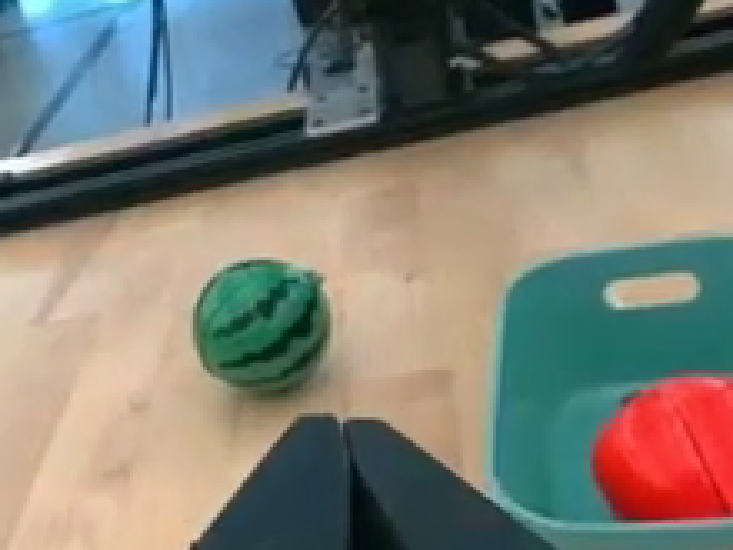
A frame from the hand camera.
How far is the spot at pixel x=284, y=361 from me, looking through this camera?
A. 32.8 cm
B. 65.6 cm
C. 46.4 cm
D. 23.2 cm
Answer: C.
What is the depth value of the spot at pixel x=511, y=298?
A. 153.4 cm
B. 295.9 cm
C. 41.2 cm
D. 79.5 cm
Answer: C.
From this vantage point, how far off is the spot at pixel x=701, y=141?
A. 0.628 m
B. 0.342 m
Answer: A.
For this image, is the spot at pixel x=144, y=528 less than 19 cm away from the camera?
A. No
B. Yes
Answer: A.
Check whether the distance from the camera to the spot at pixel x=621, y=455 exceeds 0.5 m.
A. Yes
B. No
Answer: B.
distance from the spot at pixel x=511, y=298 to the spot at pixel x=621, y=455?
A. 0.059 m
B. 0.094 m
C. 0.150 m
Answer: B.
